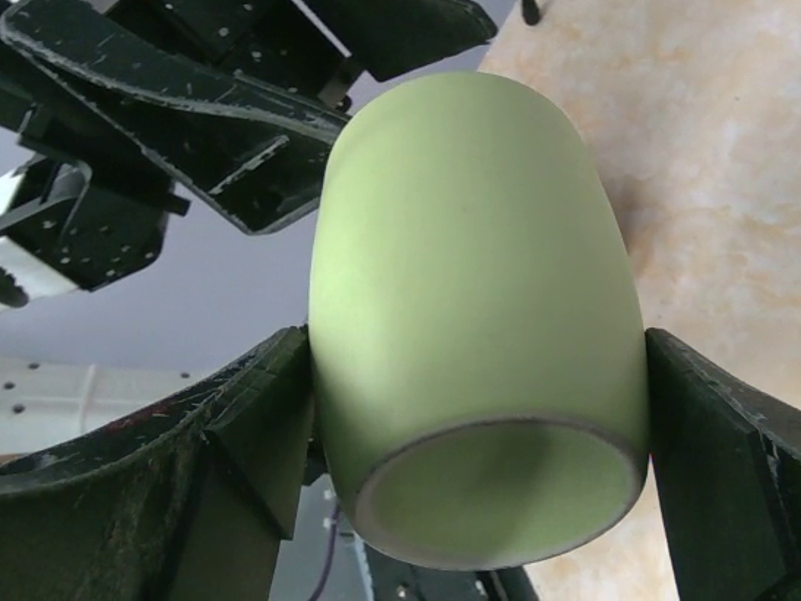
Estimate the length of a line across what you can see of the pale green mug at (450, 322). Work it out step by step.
True size ~ 6.5 cm
Edge pixels: (310, 338), (637, 302)
Size in the image = sqrt((637 - 310)**2 + (338 - 302)**2) = 329 px
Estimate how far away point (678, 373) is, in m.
0.116
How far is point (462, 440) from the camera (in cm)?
11.4
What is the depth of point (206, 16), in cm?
22.4
